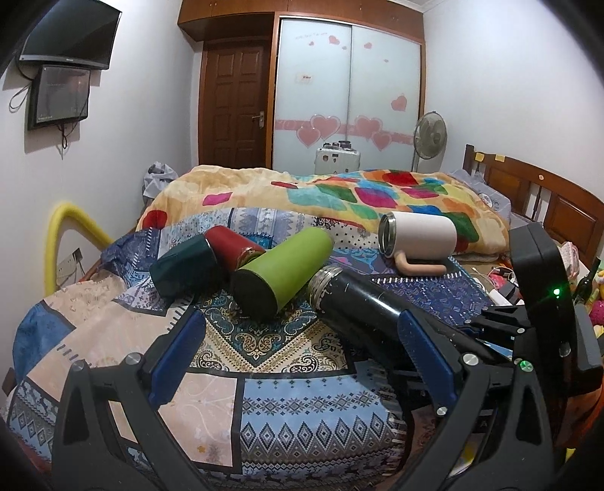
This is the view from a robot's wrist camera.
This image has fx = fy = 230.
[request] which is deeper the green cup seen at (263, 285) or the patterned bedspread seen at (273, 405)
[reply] the green cup
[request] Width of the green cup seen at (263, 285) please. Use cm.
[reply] 5.9 centimetres
